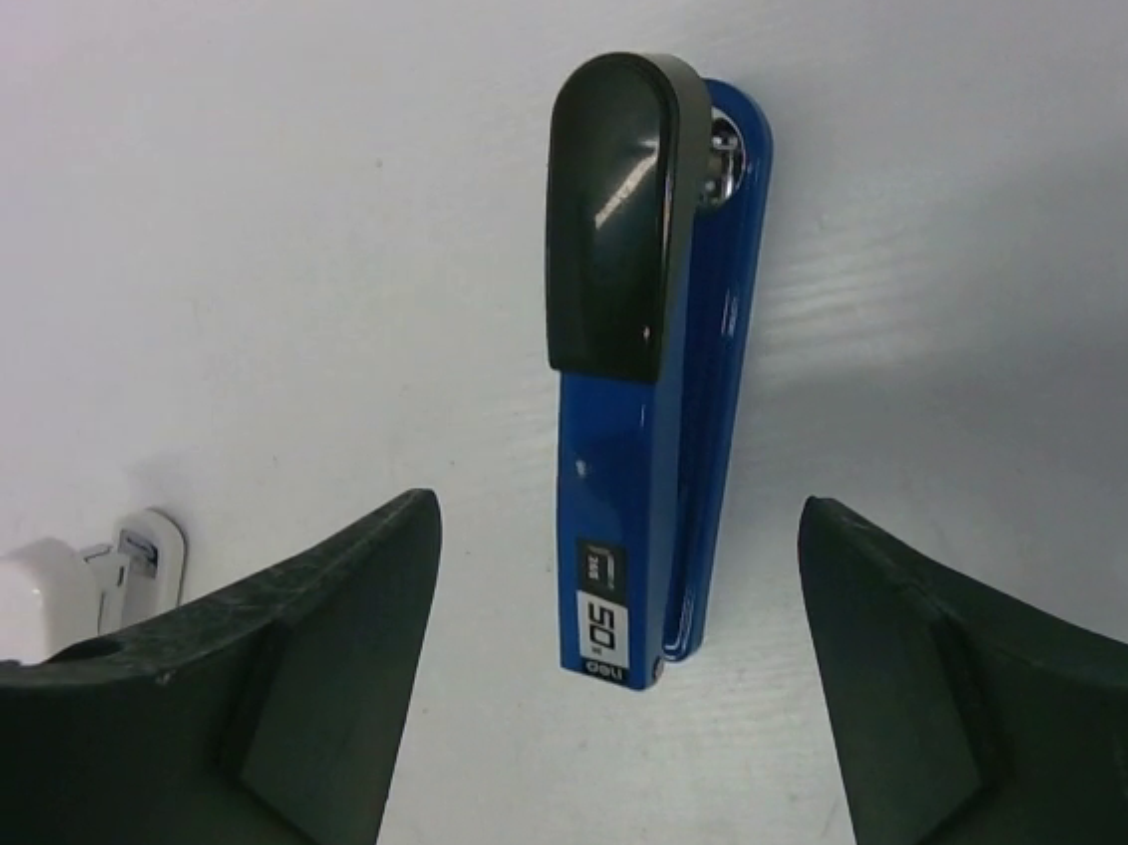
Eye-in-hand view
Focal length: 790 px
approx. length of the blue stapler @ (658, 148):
140 mm.
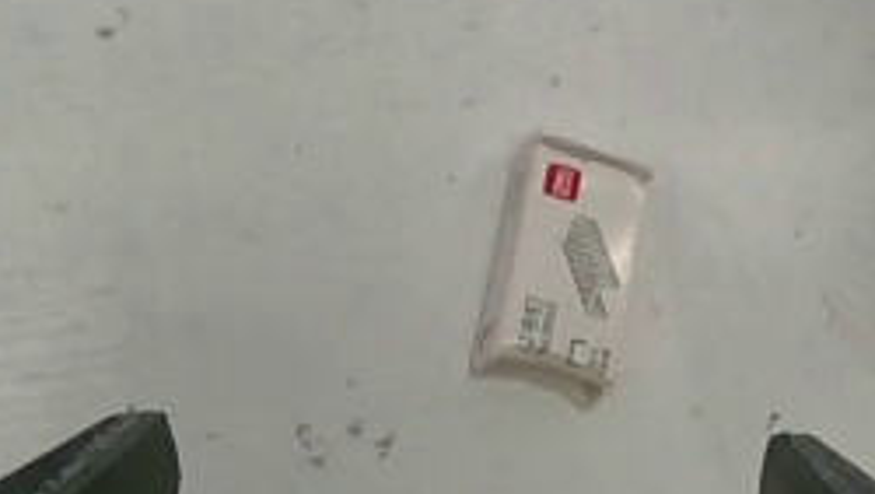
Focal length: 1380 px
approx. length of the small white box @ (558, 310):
55 mm.
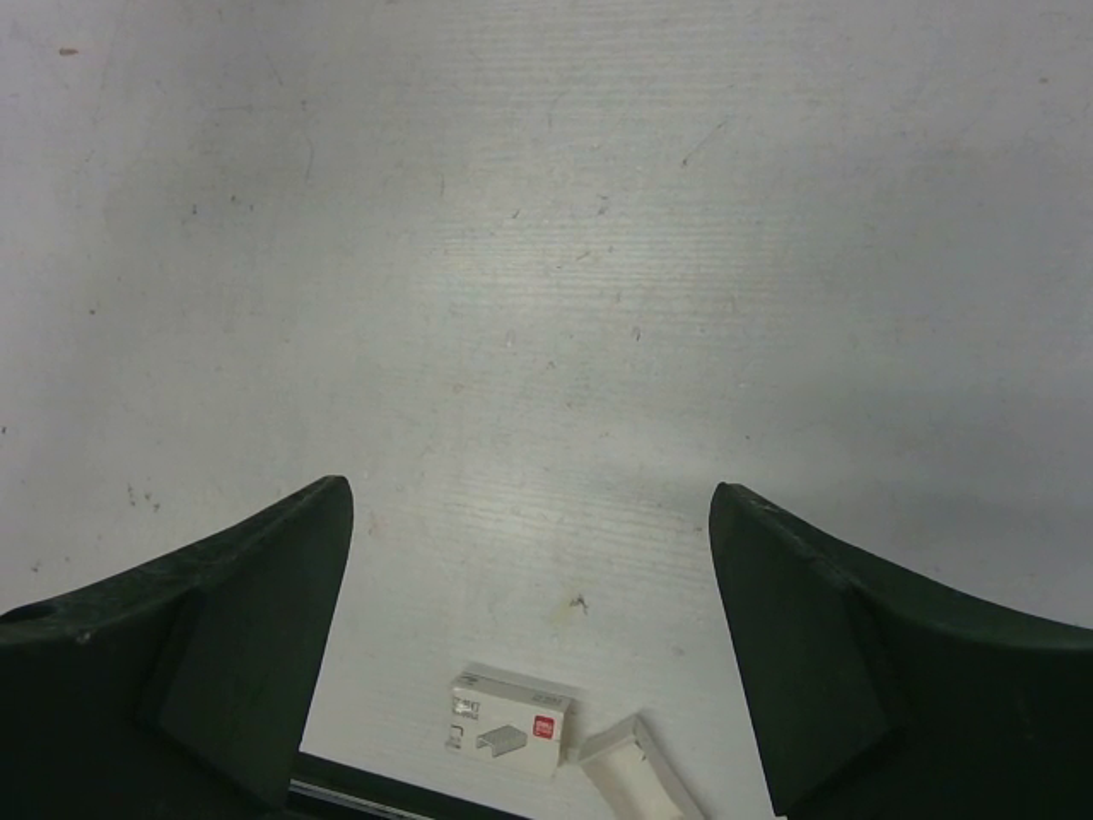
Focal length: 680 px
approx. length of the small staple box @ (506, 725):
49 mm.
